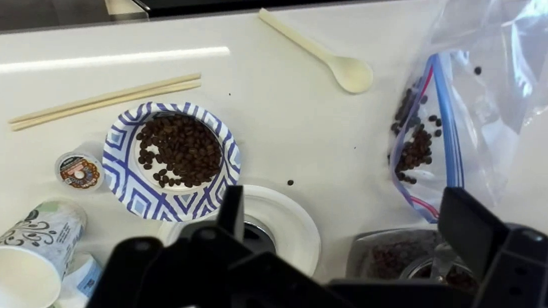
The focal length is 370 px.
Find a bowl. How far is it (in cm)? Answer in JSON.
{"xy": [179, 203], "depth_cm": 45.4}
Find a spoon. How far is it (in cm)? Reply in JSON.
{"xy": [352, 71], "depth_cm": 41.3}
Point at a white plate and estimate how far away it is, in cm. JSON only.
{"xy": [285, 218], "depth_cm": 48.7}
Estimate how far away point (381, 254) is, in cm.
44.0
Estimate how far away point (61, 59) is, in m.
0.39
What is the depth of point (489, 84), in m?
0.44
